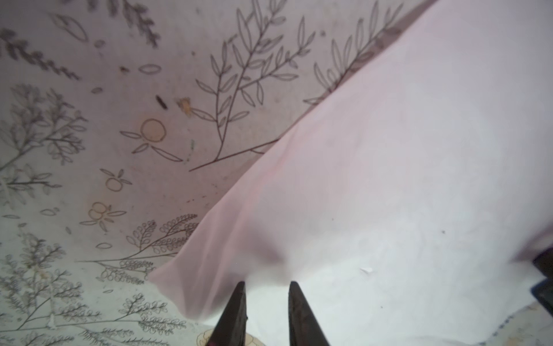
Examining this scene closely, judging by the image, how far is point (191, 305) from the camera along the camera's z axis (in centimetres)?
10.6

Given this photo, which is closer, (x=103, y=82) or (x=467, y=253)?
(x=103, y=82)

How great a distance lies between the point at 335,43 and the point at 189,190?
0.249 feet

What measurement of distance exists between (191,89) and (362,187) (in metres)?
0.079

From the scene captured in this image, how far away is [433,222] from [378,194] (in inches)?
1.36

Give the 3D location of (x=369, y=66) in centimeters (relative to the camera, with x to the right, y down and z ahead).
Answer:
(3.7, -3.9, 7.0)

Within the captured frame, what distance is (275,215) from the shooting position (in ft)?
0.290

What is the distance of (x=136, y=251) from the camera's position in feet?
0.297

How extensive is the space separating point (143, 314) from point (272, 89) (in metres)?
0.126

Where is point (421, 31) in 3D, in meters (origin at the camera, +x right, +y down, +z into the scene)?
(0.053, -0.049, 0.067)

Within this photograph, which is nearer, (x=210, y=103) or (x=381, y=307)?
(x=210, y=103)

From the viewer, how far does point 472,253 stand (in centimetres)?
10.5

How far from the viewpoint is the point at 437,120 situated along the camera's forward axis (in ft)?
0.256

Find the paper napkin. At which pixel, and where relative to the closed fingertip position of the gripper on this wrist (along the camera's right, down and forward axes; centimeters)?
[389, 179], offset (5.4, -5.2, -0.8)

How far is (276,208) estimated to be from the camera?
87mm

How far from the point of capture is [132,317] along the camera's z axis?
106 millimetres

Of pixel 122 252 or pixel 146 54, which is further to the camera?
pixel 122 252

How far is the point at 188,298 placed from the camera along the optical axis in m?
0.104
